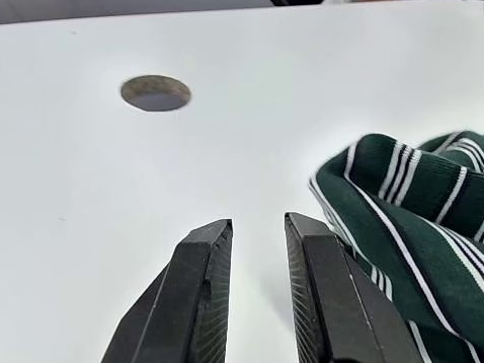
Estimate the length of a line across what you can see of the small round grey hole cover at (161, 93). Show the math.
Real span ≈ 6.3 cm
Edges: (121, 93), (190, 93)
Span in the image = 190 - 121 = 69 px
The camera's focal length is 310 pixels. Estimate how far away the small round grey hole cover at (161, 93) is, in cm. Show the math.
Distance from the camera = focal length × real span / span in the image = 310 × 6.3 / 69 = 28.3 cm
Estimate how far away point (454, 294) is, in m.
0.11
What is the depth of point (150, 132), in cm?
24.9
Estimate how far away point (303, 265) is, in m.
0.07
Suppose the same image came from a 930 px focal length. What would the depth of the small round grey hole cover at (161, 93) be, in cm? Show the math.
Distance from the camera = focal length × real span / span in the image = 930 × 6.3 / 69 = 84.9 cm
